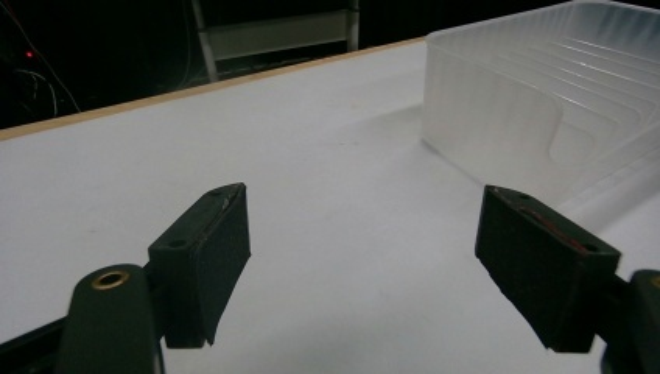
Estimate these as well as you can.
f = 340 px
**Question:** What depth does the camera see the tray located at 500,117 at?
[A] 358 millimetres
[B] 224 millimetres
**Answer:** [B]

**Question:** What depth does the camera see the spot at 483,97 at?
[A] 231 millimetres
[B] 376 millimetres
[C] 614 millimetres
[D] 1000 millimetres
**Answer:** [A]

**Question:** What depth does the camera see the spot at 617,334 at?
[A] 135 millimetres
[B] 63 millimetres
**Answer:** [B]

